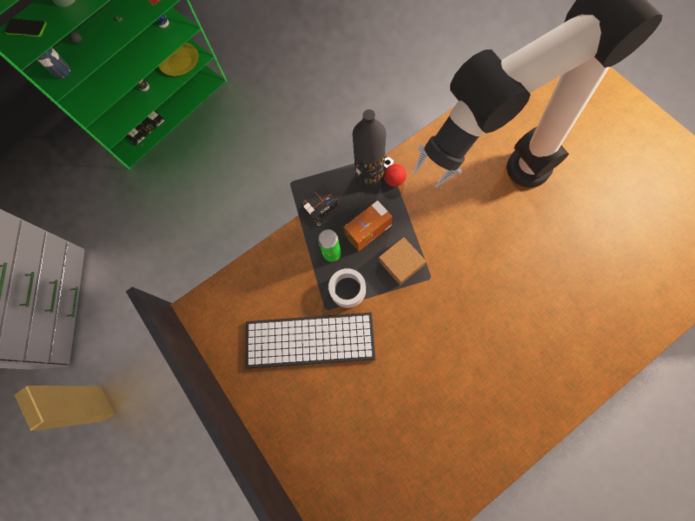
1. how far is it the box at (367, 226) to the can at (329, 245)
~0.14 metres.
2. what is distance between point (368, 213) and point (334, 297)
~0.26 metres.
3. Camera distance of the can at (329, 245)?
~1.09 metres.
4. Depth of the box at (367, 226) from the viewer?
~1.16 metres.
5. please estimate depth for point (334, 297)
~1.14 metres.
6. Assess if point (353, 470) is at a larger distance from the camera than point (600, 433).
No.
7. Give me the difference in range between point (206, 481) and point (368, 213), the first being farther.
~0.57 metres.
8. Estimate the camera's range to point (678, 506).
~1.62 metres.
